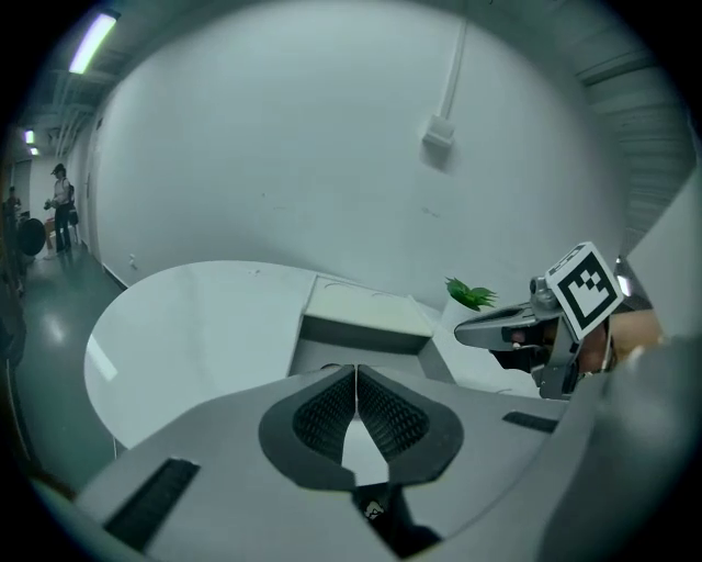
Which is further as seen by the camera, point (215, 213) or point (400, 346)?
point (215, 213)

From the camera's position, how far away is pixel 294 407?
0.187 ft

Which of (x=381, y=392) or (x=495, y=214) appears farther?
(x=495, y=214)

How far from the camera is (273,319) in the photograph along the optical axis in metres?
0.31

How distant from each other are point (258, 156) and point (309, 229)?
338 mm

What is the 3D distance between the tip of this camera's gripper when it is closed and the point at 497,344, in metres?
0.14

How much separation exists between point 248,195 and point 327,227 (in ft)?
1.08

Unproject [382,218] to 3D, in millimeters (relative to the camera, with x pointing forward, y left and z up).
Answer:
(525, -93, 211)

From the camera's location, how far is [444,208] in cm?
49.5

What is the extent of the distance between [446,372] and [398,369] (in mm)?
85

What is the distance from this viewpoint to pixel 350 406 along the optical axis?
96 millimetres

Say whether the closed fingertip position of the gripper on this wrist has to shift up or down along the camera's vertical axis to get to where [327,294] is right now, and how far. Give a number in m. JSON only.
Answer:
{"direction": "up", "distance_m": 0.030}

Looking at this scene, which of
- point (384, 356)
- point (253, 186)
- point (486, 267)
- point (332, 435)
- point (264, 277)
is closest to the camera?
point (332, 435)

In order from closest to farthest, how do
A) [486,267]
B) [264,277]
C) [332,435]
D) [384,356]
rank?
[332,435]
[384,356]
[264,277]
[486,267]

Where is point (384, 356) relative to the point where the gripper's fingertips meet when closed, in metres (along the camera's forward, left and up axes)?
(0.186, -0.049, -0.085)

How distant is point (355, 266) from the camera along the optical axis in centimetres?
59.2

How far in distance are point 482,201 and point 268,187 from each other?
2.494 ft

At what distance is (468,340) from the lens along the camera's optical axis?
162 millimetres

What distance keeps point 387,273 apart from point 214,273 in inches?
21.56

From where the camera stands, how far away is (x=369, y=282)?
2.011 feet

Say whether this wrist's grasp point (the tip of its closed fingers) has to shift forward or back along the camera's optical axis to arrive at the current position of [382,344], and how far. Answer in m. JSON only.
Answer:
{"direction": "forward", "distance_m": 0.179}

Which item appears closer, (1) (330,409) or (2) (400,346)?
(1) (330,409)

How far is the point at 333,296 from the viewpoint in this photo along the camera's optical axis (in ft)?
1.03

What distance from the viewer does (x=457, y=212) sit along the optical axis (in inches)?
19.51

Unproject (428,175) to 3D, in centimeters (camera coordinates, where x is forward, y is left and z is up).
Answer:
(45.9, -24.1, 35.1)

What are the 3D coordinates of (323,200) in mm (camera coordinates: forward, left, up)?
(512, 103, 274)

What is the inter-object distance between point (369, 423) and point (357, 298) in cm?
25.9
